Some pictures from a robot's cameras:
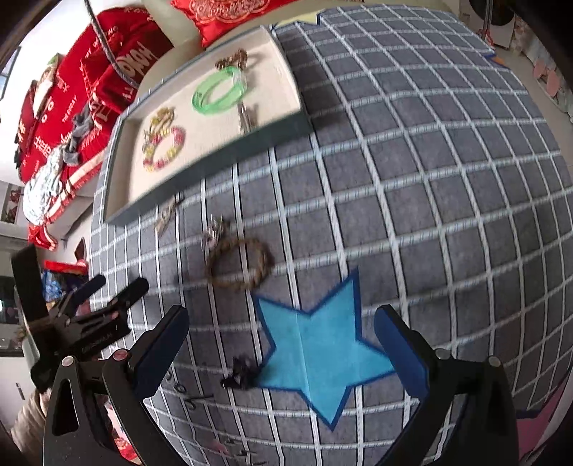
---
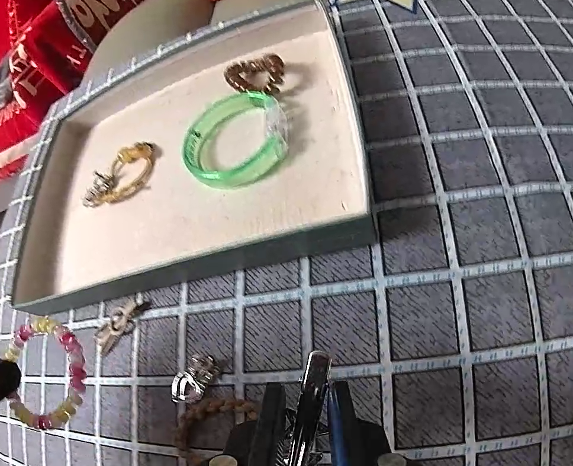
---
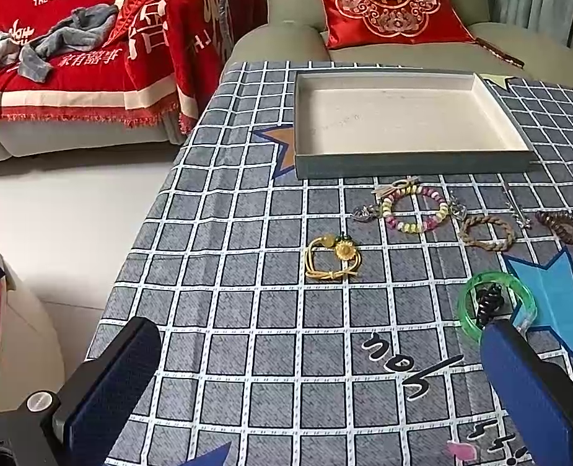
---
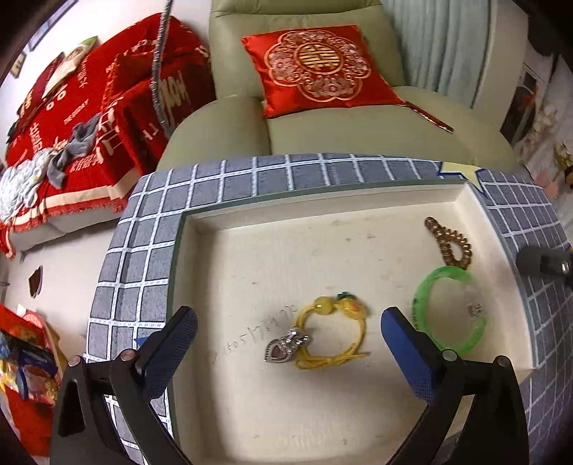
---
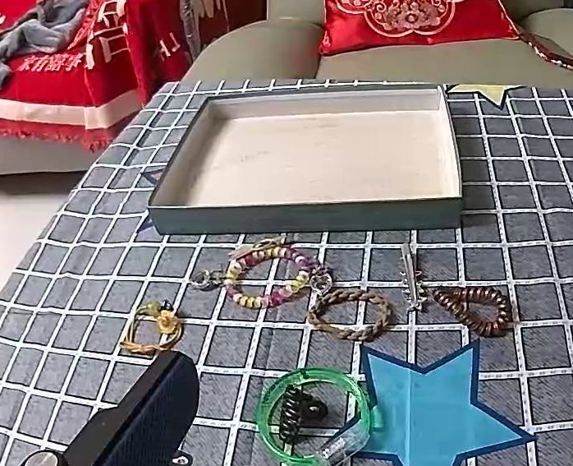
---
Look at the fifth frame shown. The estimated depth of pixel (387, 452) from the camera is 28.9 centimetres.
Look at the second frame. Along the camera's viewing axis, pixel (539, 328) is 14.1 centimetres out.
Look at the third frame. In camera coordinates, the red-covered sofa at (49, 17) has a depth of 131.7 centimetres.
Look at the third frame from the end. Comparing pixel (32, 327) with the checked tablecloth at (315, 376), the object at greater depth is pixel (32, 327).
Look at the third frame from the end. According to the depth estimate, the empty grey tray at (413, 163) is 40.1 centimetres from the camera.
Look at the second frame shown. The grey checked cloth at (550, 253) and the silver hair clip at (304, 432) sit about 15.1 centimetres from each other.
